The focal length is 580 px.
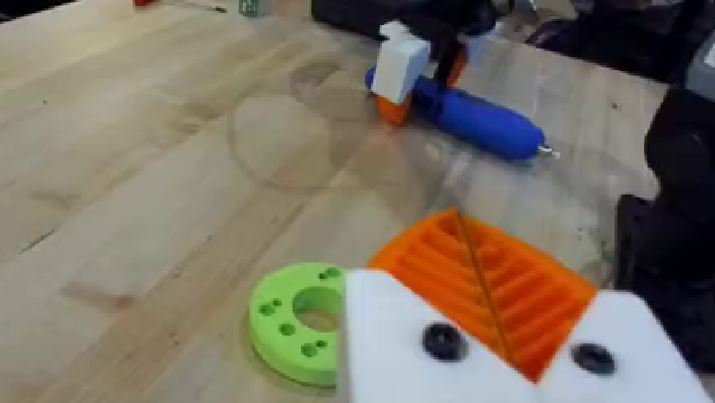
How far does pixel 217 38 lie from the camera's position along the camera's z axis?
73.2cm

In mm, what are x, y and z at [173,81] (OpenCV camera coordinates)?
(-201, -131, 617)

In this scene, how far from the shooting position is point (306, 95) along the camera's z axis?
2.130ft

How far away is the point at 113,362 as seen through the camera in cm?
32.4

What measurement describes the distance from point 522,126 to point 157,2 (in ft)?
1.744

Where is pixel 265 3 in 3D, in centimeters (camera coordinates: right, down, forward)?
(-13.3, -28.3, 82.2)

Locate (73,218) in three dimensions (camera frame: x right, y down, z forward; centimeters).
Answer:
(-21.0, 1.2, 41.4)

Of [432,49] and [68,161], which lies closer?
[68,161]

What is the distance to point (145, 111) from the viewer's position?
0.554 metres

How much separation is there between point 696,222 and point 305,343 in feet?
1.004

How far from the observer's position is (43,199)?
0.425 metres

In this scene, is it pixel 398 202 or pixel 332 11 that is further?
pixel 332 11

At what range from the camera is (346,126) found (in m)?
0.608

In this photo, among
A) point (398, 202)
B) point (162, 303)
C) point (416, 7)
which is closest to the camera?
point (162, 303)

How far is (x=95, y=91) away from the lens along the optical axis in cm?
56.7

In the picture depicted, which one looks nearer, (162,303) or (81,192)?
(162,303)

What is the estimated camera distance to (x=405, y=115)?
63.1cm

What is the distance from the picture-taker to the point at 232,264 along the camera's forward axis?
409 millimetres

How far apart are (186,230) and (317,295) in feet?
0.393

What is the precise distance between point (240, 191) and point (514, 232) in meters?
0.239

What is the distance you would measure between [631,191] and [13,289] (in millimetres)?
571

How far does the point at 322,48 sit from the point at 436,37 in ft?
0.818

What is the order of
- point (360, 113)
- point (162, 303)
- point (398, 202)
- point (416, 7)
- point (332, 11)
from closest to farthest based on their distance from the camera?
point (162, 303) → point (398, 202) → point (416, 7) → point (360, 113) → point (332, 11)
